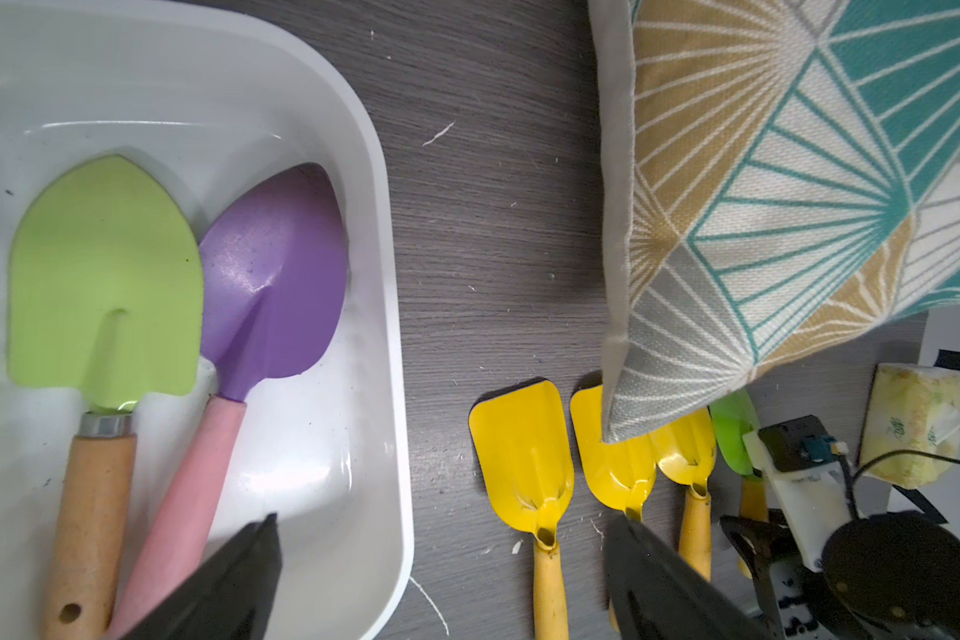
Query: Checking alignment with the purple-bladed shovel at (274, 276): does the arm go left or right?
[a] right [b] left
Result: b
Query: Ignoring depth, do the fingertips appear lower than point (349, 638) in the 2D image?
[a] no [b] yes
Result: a
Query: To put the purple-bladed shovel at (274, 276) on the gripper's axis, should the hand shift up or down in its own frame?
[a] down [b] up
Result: b
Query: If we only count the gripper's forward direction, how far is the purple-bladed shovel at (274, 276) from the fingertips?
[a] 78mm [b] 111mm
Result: b
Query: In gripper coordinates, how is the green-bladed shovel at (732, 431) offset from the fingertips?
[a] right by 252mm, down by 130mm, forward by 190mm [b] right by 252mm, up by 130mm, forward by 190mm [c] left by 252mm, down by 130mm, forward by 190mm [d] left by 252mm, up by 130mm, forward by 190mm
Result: a
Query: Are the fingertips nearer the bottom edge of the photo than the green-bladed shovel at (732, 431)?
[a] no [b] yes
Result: b
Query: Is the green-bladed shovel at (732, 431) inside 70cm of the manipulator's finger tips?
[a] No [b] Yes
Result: b
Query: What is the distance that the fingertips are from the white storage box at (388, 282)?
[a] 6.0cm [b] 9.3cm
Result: b
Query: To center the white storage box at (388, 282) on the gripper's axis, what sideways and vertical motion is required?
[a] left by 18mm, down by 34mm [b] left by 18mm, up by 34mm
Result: b
